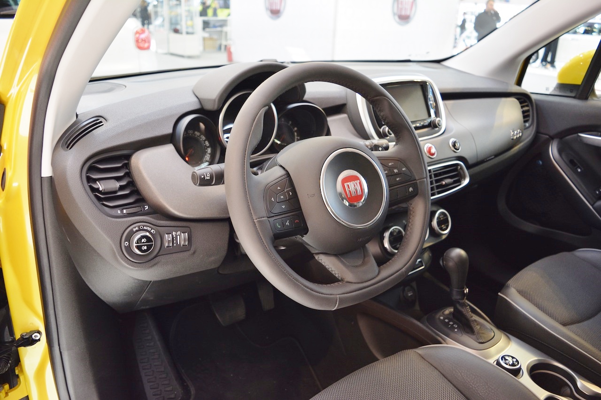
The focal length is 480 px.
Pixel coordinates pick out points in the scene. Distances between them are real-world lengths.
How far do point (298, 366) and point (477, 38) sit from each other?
1846 millimetres

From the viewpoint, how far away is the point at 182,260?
1278mm

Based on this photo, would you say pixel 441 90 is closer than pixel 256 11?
Yes

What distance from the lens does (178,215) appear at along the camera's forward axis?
1.23m

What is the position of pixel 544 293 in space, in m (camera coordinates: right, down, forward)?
(0.79, 0.30, 1.56)

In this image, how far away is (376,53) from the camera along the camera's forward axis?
21.2 feet

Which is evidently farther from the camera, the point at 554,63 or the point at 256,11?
the point at 256,11

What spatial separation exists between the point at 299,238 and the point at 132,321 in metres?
1.05

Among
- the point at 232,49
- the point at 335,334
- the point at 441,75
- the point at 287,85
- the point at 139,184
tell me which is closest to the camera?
the point at 287,85

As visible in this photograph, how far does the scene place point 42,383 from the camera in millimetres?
1284

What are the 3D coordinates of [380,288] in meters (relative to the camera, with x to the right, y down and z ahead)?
(0.18, 0.20, 1.10)

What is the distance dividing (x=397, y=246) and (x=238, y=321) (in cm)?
79

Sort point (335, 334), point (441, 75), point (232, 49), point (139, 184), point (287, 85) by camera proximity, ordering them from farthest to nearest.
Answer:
1. point (232, 49)
2. point (441, 75)
3. point (335, 334)
4. point (139, 184)
5. point (287, 85)

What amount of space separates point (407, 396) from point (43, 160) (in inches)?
40.0

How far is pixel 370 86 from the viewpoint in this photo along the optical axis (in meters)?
1.15

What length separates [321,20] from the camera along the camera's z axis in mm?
6559

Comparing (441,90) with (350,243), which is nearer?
(350,243)

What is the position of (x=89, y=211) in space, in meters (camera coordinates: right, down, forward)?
(-0.50, 0.03, 1.15)

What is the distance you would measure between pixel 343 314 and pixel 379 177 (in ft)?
2.96

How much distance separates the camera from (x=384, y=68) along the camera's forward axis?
215 centimetres

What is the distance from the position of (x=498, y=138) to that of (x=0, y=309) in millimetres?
1930

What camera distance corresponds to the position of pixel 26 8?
1048 mm

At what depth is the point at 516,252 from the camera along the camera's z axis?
2.34 metres
